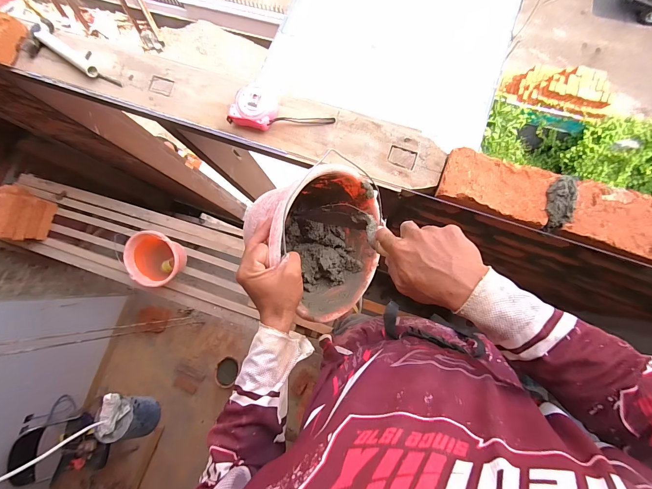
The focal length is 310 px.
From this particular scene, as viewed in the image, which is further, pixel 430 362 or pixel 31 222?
pixel 31 222

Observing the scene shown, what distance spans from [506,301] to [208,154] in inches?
36.66

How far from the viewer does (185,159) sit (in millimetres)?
1826

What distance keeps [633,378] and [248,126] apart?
2.215 ft

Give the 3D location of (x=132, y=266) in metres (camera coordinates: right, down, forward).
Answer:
(-0.892, 0.101, 1.415)

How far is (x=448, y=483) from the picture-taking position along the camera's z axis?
0.574ft

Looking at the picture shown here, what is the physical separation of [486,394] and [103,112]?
145.5 centimetres

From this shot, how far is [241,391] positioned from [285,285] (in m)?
0.14

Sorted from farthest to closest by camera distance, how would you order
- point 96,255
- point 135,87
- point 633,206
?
1. point 96,255
2. point 135,87
3. point 633,206

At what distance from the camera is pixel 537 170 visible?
567mm

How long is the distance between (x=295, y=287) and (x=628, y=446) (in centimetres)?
35.2

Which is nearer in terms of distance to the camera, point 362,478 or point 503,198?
point 362,478

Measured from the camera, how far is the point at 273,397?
14.75 inches

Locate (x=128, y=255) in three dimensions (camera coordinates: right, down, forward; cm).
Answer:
(-90.9, 5.1, 141.0)

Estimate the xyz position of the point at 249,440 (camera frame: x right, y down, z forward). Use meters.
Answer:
(-0.088, 0.224, 0.351)

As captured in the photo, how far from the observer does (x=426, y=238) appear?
35.2cm

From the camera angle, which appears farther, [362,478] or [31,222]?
[31,222]

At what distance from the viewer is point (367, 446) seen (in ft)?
0.69

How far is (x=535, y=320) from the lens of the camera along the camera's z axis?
0.30 m

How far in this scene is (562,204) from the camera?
54.2 centimetres

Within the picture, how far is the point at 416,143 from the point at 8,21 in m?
0.96

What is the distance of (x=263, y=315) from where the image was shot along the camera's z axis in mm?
392

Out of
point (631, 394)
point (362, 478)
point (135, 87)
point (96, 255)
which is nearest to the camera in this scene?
point (362, 478)
